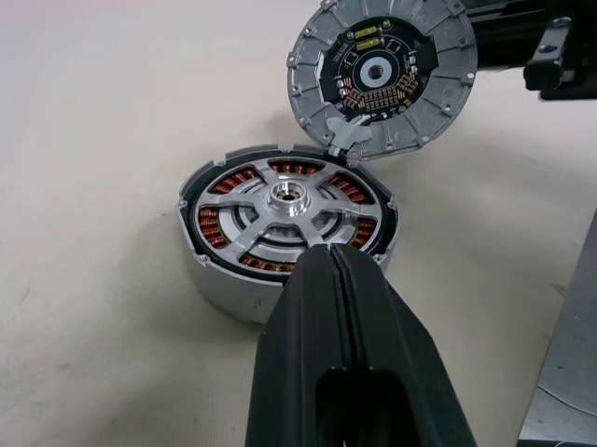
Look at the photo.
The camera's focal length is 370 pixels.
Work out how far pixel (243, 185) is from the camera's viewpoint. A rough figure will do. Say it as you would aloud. Sixteen centimetres.
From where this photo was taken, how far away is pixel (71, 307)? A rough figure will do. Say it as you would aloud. Fourteen centimetres.
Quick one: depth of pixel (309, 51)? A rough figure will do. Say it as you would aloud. Seventeen centimetres.
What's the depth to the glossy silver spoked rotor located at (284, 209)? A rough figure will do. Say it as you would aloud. Fifteen centimetres.
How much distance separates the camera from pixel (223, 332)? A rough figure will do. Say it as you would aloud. Fourteen centimetres.
